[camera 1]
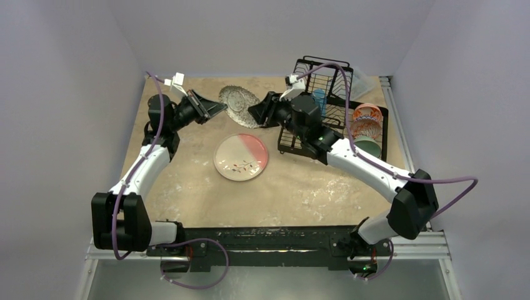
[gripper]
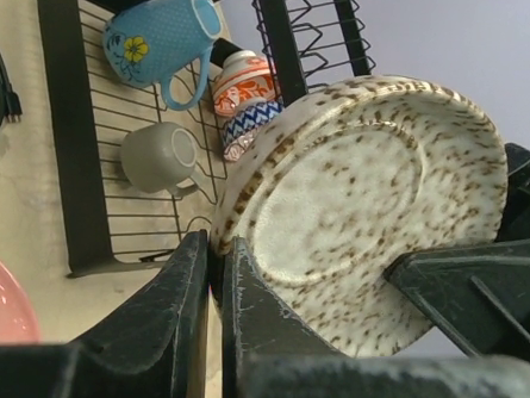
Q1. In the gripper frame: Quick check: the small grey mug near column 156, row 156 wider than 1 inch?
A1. yes

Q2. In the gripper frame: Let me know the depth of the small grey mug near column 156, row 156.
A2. 19.1 inches

